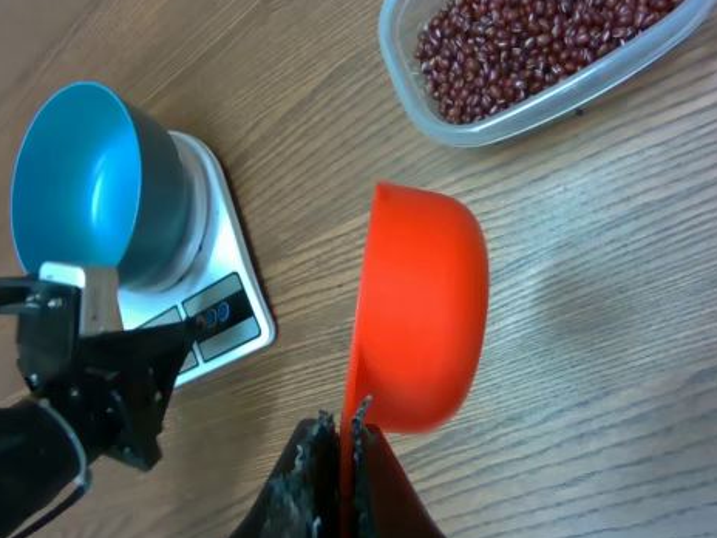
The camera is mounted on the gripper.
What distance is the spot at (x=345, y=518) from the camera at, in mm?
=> 74mm
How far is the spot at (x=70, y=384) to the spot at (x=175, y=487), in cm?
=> 20.6cm
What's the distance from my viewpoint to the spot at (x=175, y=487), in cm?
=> 44.7cm
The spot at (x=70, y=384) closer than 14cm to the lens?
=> Nope
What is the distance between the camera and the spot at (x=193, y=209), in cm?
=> 39.7cm
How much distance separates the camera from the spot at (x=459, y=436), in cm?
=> 32.7cm
